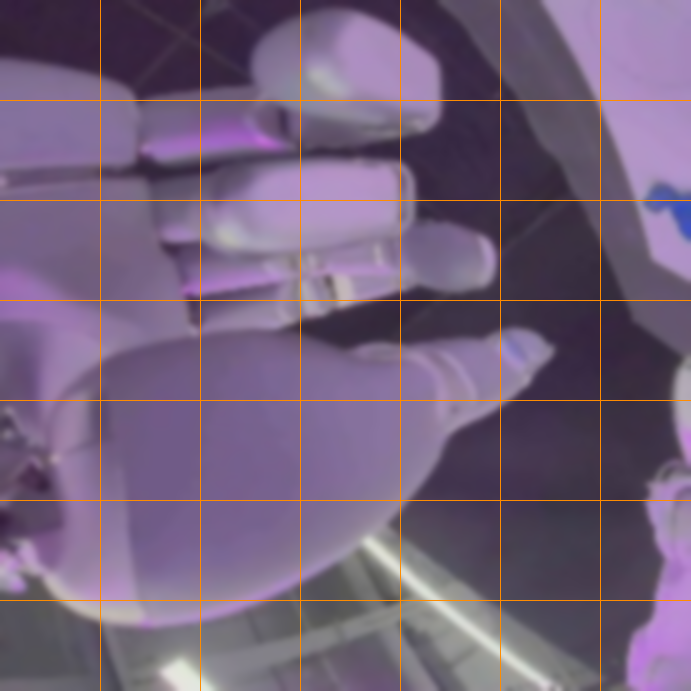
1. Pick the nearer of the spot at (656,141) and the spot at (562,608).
The spot at (656,141) is closer to the camera.
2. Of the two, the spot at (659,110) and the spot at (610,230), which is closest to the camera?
The spot at (659,110).
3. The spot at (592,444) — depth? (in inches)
I'd say 36.8in.
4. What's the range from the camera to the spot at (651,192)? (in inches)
It's about 8.6in away.
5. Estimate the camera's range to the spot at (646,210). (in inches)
It's roughly 10.8in from the lens.
